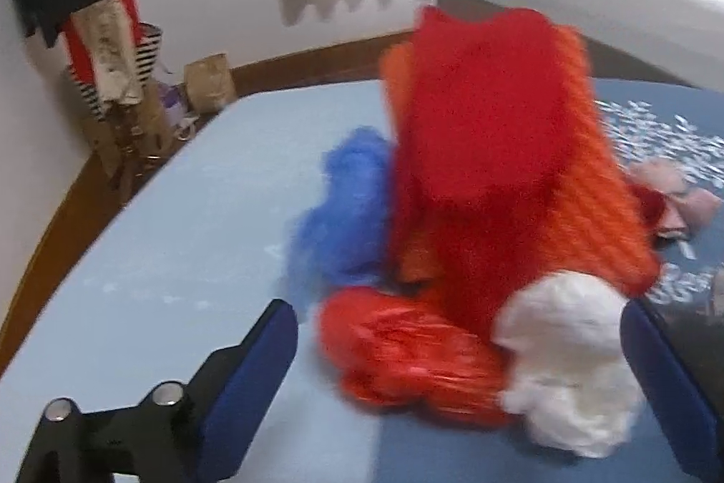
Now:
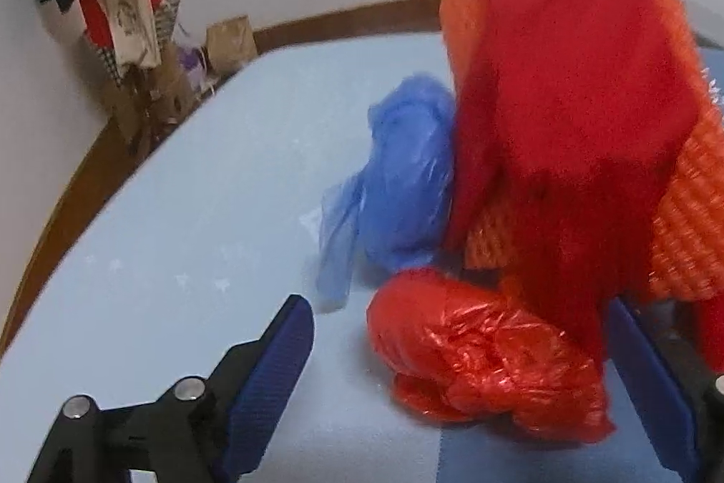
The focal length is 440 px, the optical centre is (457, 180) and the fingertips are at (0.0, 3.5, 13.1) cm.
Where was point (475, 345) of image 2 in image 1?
[395, 341]
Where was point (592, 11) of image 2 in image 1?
[499, 63]
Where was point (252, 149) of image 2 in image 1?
[227, 185]
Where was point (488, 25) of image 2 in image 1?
[416, 80]
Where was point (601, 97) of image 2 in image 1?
[499, 137]
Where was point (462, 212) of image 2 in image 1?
[396, 237]
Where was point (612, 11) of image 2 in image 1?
[516, 63]
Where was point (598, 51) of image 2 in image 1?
[495, 95]
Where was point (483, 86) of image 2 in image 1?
[409, 132]
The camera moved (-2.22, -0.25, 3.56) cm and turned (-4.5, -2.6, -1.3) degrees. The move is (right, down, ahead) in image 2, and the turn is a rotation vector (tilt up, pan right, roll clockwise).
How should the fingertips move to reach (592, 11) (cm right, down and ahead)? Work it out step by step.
Match in image 1: (499, 63)
Lens distortion: too large to triangulate
Depth by eye ~ 15.9 cm
Right of the camera ~ 5.3 cm
Down from the camera ~ -6.7 cm
From the fingertips = (right, down, depth) - fingertips = (5.3, -6.7, 15.9) - (0.0, 3.5, 13.1) = (5.3, -10.2, 2.8) cm
Between the fingers? no
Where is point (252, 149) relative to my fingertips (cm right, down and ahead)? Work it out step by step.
Match in image 1: (227, 185)
Lens distortion: too large to triangulate
Depth by eye ~ 29.6 cm
Right of the camera ~ -15.0 cm
Down from the camera ~ -2.2 cm
From the fingertips = (right, down, depth) - fingertips = (-15.0, -2.2, 29.6) - (0.0, 3.5, 13.1) = (-15.0, -5.7, 16.5) cm
Between the fingers? no
